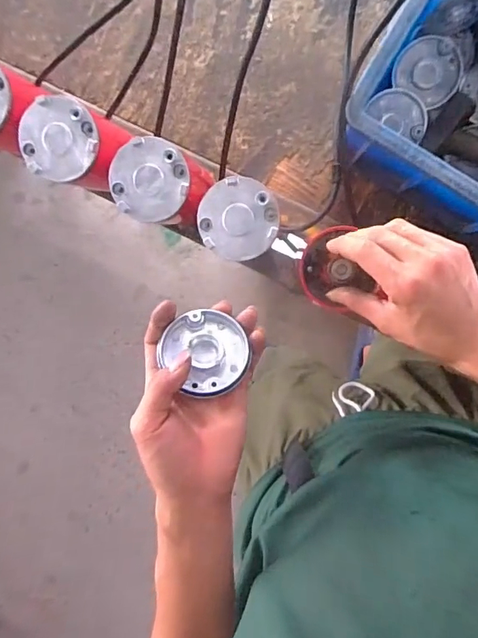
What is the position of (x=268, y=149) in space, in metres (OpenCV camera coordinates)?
(0.037, -0.215, 0.575)

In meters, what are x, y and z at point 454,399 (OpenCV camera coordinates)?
(0.253, 0.094, 0.532)

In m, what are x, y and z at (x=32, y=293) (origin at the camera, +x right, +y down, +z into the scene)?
(-0.680, -0.083, 1.495)

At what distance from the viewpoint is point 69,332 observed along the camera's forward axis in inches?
60.73

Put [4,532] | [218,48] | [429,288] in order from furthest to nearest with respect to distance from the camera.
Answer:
[4,532] → [218,48] → [429,288]

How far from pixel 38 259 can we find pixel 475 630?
150.9 centimetres

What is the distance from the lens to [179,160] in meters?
0.417

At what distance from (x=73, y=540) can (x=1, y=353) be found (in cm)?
77.9

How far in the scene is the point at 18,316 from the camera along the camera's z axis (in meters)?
1.485

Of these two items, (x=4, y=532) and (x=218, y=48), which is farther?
(x=4, y=532)

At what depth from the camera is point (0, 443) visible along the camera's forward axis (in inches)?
62.16

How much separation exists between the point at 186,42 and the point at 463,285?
45.1 cm

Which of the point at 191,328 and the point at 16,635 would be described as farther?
the point at 16,635

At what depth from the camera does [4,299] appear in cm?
146.4

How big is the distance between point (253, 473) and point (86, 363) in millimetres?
1172

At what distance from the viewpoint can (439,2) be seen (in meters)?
0.478

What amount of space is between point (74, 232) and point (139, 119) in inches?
38.65

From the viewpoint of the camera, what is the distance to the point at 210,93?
1.869 feet

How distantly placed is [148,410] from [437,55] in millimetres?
500

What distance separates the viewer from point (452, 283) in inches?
13.69

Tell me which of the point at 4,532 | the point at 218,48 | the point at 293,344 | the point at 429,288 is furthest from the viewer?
the point at 4,532

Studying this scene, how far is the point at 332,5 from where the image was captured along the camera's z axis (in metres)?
0.541

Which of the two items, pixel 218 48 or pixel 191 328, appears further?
pixel 218 48
